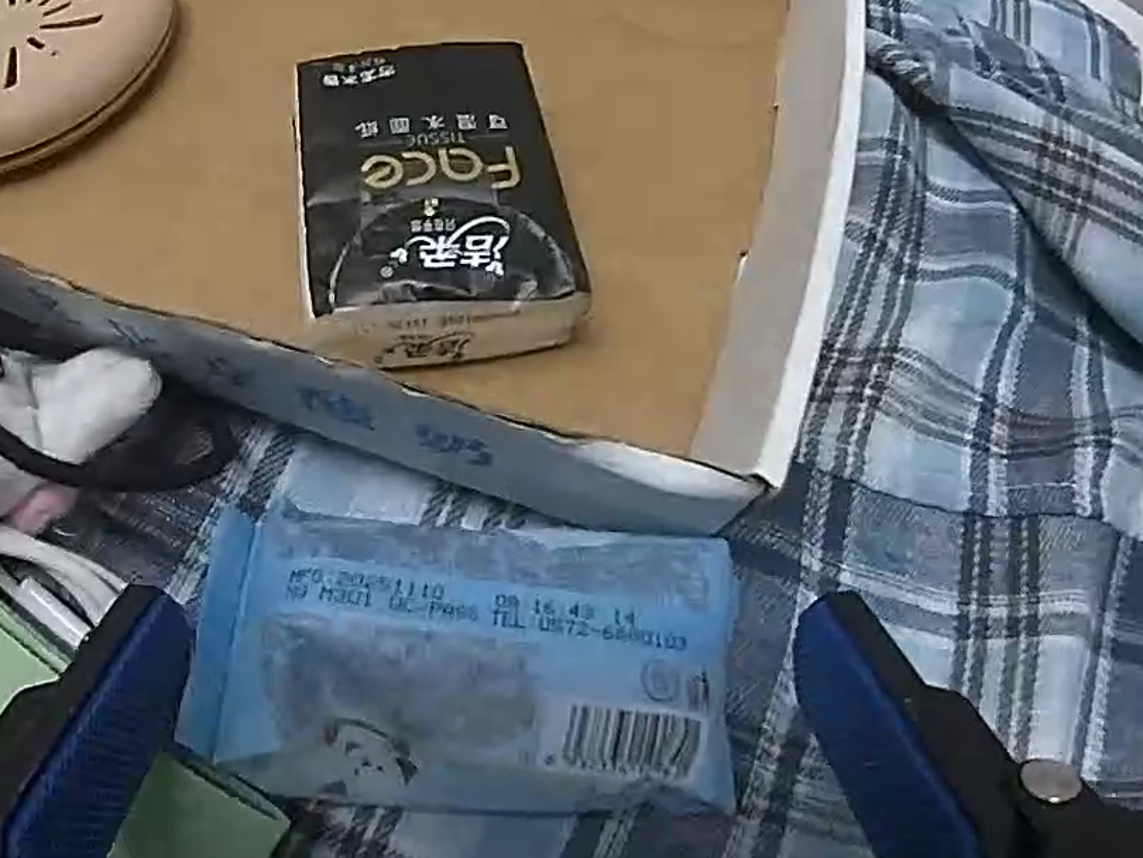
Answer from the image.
Question: To make 'the round beige disc is ___ the camera than the blue tissue packet @ (476, 692)' true, which would you put in the blank, farther from or closer to?
A: closer to
B: farther from
Answer: B

Question: If a background remover erased everything farther away than the nearer of the round beige disc and the blue tissue packet @ (476, 692), would the round beige disc be erased?
A: yes
B: no
Answer: A

Question: Rotate the picture so its right edge becomes the top. Is the black tissue pack now above or below the round beige disc?
A: above
B: below
Answer: A

Question: If the blue tissue packet @ (476, 692) is to end up where the round beige disc is now, must it go left or right in the camera view?
A: left
B: right
Answer: A

